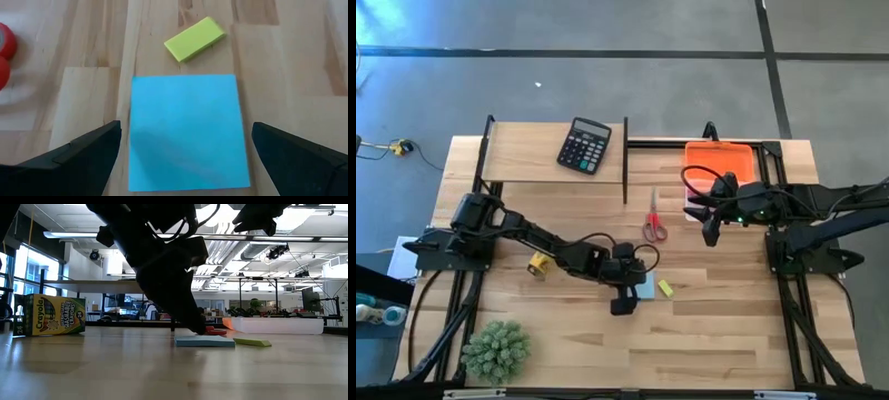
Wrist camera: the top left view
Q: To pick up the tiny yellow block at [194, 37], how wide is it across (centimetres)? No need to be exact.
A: 2 centimetres
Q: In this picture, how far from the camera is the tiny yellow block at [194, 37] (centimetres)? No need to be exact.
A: 14 centimetres
